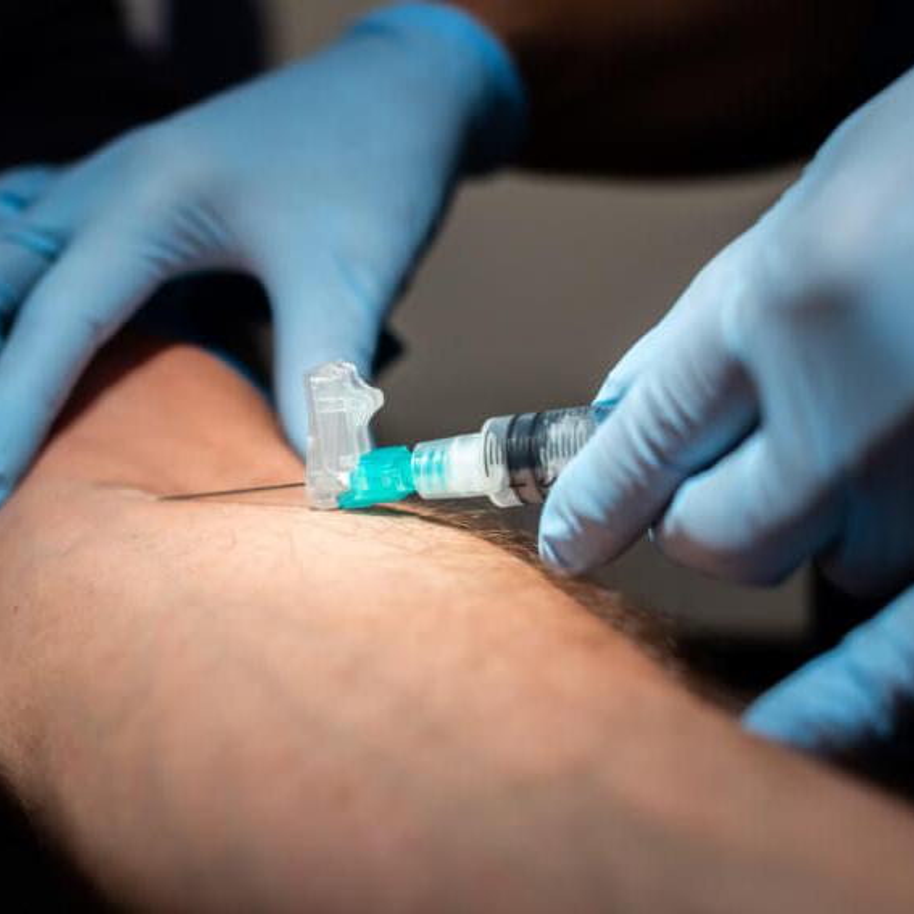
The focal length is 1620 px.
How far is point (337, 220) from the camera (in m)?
0.385
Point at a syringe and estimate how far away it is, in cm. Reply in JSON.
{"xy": [432, 463], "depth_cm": 31.1}
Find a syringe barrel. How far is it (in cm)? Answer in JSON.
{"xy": [503, 457], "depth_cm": 30.8}
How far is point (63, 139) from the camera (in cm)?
47.3
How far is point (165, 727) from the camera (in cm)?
26.5
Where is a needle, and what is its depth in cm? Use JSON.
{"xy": [232, 492], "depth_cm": 33.3}
